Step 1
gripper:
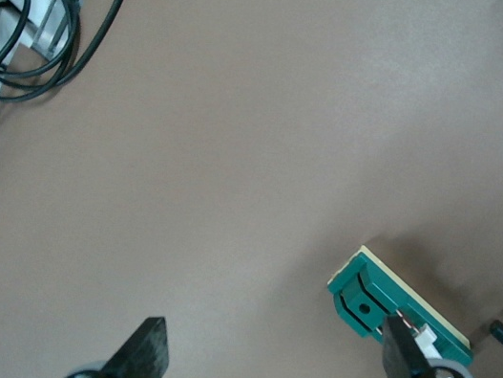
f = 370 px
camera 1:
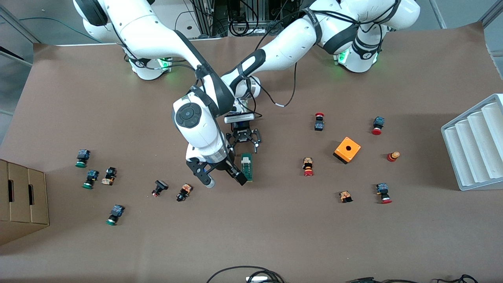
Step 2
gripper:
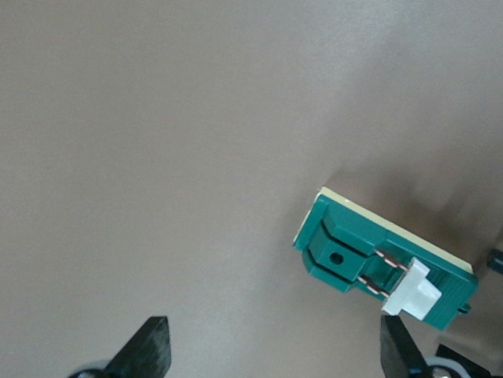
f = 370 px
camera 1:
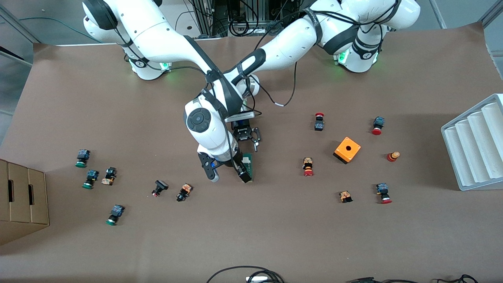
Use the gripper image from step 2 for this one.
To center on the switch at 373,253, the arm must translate right.
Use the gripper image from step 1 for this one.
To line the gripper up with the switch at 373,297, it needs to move 6.8 cm right.
